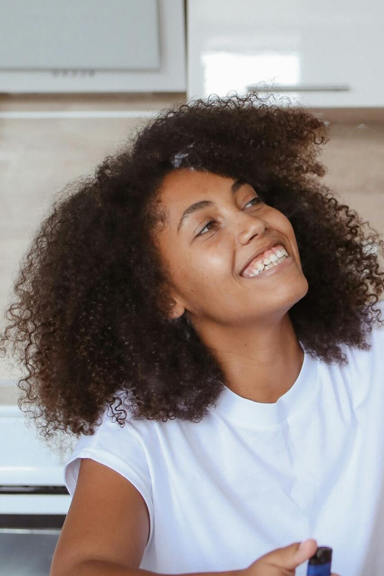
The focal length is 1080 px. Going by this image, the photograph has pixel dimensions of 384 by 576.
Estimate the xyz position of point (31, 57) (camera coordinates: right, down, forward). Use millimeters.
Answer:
(-373, -536, 2520)

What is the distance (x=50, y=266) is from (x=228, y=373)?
0.91 feet

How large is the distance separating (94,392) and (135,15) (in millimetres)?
1301

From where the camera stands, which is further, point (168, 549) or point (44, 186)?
point (44, 186)

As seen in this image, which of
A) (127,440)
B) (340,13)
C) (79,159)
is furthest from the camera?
(79,159)

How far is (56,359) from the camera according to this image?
1400mm

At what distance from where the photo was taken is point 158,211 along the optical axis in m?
1.39

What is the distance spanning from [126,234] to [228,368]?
22cm

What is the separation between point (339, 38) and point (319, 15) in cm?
7

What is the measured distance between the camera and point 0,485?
224 centimetres

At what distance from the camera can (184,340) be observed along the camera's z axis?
1414 millimetres

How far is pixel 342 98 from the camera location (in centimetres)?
233

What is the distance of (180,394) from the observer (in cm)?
132

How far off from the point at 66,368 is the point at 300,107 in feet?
3.33

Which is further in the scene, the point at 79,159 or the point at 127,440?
the point at 79,159

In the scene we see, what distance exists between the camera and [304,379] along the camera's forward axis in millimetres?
1369

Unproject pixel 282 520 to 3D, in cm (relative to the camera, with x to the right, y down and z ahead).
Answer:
(10, 26, 123)

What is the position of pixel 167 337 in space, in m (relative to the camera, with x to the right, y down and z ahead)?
(-0.03, 0.06, 1.41)

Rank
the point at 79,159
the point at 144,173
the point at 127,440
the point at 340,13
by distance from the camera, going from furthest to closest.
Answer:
1. the point at 79,159
2. the point at 340,13
3. the point at 144,173
4. the point at 127,440

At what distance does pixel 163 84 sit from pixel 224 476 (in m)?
1.47

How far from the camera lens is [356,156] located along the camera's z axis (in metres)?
2.69

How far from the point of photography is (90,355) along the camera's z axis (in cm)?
139
